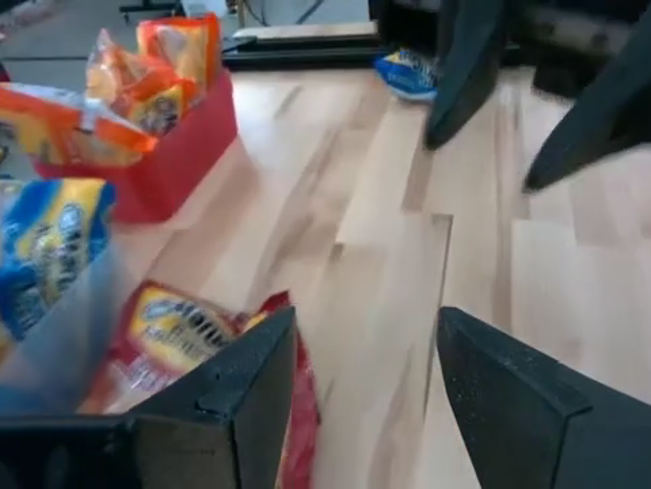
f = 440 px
Of the spot at x=369, y=287 and the spot at x=335, y=223, the one nearer the lens is the spot at x=369, y=287.
From the viewpoint of this photo, the spot at x=163, y=163 is 37.8 cm away.
The spot at x=118, y=122 has a depth from the camera of 33.9 cm.
As far as I can tell, the spot at x=312, y=143 is 46.8 cm from the camera.
The estimated depth of the spot at x=2, y=421 from the camera is 3.5 cm.
The distance from the spot at x=118, y=122 to the spot at x=335, y=223 is 18.7 cm.
